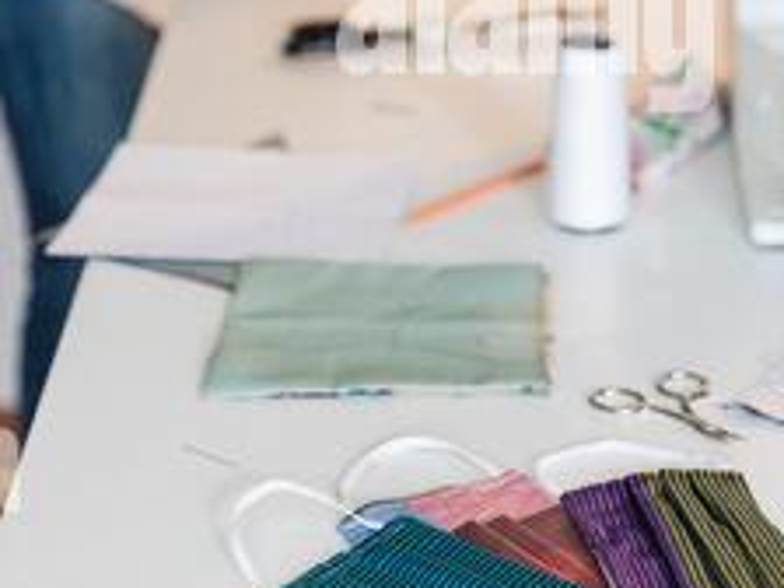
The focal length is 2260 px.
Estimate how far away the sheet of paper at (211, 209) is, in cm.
185.4
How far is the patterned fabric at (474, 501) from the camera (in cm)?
139.7
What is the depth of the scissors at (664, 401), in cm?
153.1
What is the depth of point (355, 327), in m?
1.630
